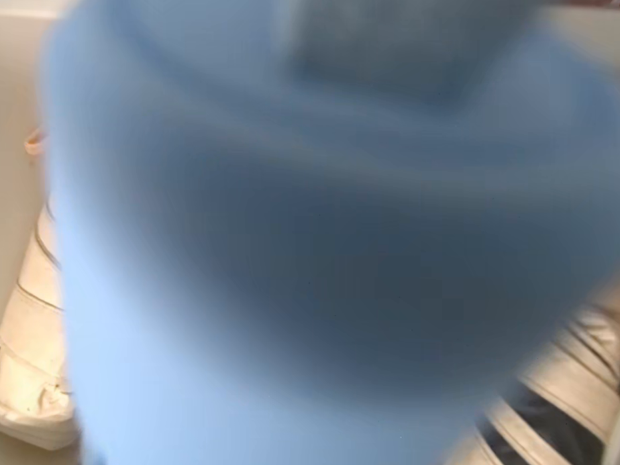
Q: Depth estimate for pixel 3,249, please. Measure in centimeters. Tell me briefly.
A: Pixel 3,249 appears at a camera distance of 19.4cm.
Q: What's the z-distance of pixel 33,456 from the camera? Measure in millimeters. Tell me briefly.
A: The depth of pixel 33,456 is 192mm.
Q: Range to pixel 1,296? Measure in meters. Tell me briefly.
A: The camera is separated from pixel 1,296 by 0.200m.
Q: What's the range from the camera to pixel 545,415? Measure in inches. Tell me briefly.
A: From the viewpoint of this photo, pixel 545,415 is 7.4in away.
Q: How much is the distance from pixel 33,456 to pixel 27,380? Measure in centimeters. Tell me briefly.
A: A string stretched from pixel 33,456 to pixel 27,380 would measure 3.6cm.
